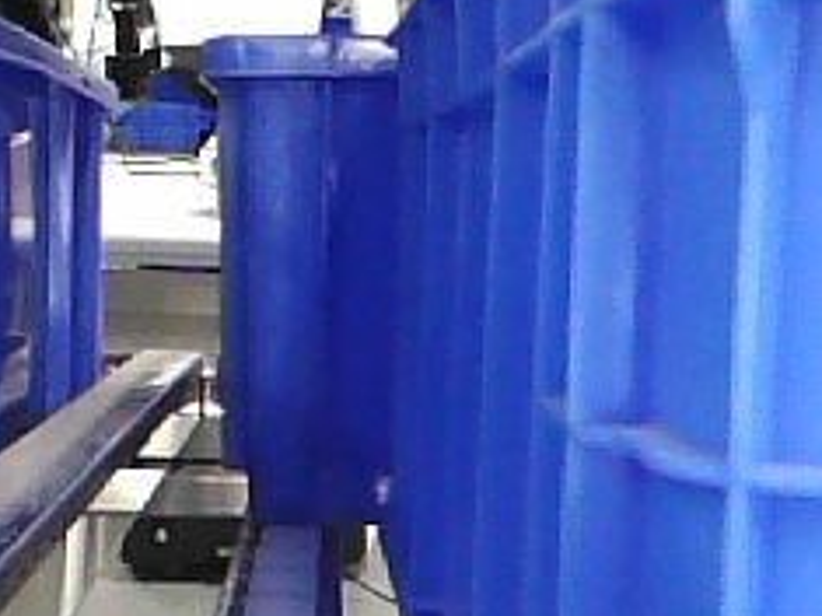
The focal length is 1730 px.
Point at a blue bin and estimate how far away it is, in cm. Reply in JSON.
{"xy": [313, 180], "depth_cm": 58.9}
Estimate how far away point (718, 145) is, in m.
0.179
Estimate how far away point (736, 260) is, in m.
0.180
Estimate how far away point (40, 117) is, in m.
0.643
